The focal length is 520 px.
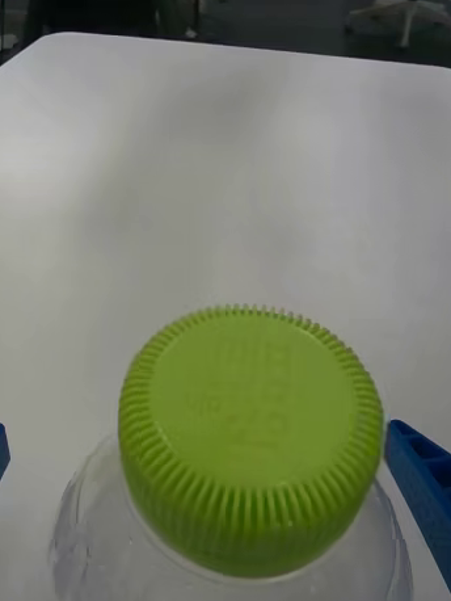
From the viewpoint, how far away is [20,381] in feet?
1.000

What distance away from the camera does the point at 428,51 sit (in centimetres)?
290.5

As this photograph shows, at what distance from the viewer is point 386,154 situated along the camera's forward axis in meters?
0.521

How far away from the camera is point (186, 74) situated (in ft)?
2.141

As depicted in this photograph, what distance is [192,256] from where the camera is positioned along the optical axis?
394mm

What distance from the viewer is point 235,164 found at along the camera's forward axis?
495 millimetres

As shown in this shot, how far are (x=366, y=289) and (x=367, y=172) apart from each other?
16.7cm

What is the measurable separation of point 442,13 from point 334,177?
3.252 meters

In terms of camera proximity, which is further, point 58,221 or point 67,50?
point 67,50

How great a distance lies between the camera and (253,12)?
134.44 inches

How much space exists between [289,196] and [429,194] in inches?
5.01

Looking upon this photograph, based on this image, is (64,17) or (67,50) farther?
(64,17)

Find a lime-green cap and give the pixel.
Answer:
(251,438)

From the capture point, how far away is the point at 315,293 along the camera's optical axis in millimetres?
371

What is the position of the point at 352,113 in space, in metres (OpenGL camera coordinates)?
(0.143, 0.212, -0.586)

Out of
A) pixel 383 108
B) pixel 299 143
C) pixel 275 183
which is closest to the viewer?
pixel 275 183

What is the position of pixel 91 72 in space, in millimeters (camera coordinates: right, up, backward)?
(-173, 292, -646)

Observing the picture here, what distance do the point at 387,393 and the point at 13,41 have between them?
10.005 ft
